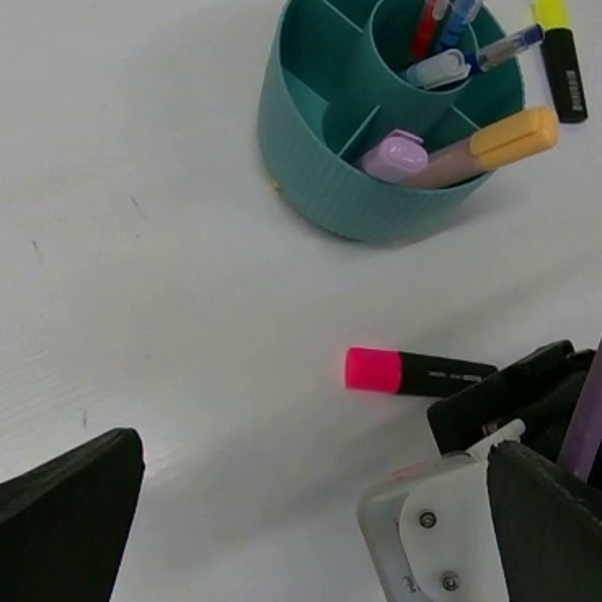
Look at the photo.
Prompt: Can you tell me the distance from the gripper's fingers to the pink cap at [372, 371]?
a. 18 cm
b. 25 cm
c. 12 cm
Response: b

Prompt: Is the round teal plastic desk organizer at [335, 95] positioned less than 39 cm from the arm's fingertips?
a. No
b. Yes
Response: b

